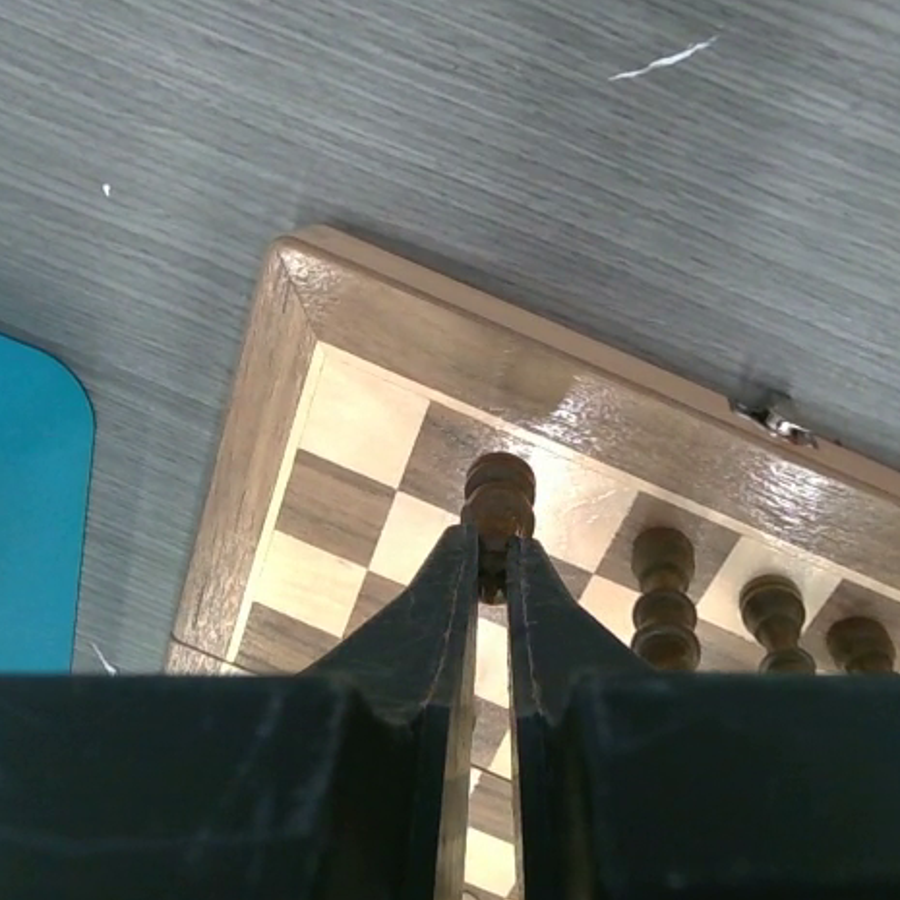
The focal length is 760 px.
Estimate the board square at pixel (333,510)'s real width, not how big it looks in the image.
2.9 cm
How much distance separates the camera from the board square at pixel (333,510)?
22.1 cm
